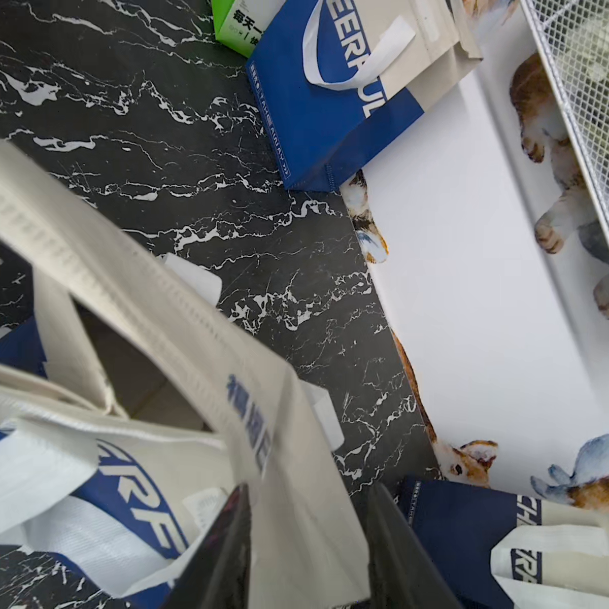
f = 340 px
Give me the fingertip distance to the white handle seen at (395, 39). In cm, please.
42.3cm
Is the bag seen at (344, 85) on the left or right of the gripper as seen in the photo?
right
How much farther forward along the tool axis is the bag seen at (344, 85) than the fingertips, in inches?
16.1in
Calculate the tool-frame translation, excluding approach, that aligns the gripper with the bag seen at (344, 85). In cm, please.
right 3.4cm, then up 12.9cm
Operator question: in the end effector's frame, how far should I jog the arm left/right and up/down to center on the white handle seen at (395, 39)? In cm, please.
right 8.5cm, then up 16.6cm
